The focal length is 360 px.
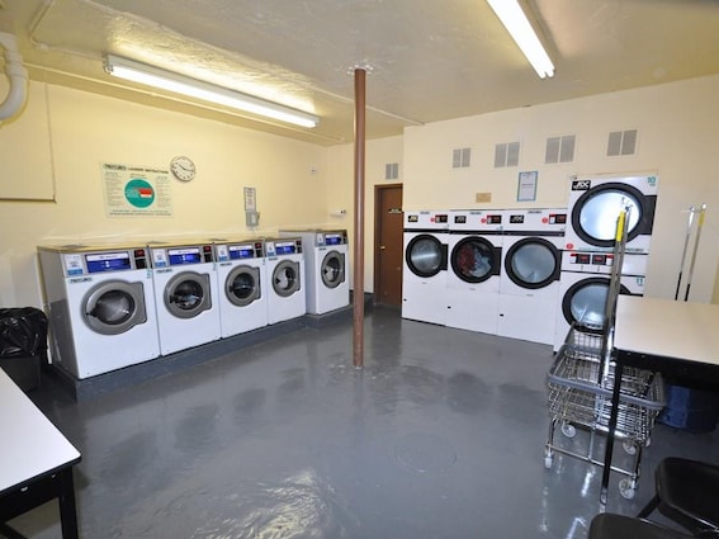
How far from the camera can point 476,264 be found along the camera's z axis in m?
4.78

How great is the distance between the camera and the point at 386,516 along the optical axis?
1.87m

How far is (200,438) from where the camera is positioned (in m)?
2.52

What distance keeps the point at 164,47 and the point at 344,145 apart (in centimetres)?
378

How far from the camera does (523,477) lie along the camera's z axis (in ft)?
7.07

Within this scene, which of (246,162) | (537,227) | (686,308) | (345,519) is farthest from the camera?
(246,162)

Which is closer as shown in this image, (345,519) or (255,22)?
(345,519)

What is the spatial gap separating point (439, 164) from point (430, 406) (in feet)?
11.3

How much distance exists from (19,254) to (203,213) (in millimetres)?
1945

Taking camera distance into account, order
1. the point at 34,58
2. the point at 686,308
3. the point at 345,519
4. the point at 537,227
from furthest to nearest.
1. the point at 537,227
2. the point at 34,58
3. the point at 686,308
4. the point at 345,519

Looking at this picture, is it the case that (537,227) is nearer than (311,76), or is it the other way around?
(311,76)

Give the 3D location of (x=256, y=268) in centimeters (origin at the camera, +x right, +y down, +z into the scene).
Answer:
(-125, -2, 434)

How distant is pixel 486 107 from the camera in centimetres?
437

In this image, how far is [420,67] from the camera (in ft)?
10.6

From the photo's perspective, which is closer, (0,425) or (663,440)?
(0,425)

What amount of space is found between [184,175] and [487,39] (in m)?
3.76

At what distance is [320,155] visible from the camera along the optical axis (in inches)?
254

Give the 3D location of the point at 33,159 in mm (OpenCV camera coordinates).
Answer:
(-3142, -1064, 3437)

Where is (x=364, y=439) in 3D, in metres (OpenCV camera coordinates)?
(0.03, 1.18, 2.50)

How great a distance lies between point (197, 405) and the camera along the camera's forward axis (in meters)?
2.96

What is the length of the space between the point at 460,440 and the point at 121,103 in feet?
15.7

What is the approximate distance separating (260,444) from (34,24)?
3.31 meters

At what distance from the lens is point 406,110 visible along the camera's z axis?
4505 millimetres
